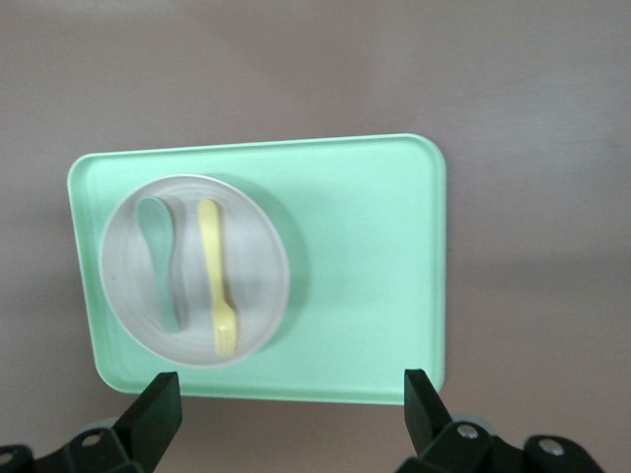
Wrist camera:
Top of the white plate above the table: 1.9 centimeters
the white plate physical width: 19.8 centimeters
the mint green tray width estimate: 26.9 centimeters
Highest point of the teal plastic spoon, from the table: 2.0 centimeters
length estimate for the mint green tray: 37.9 centimeters
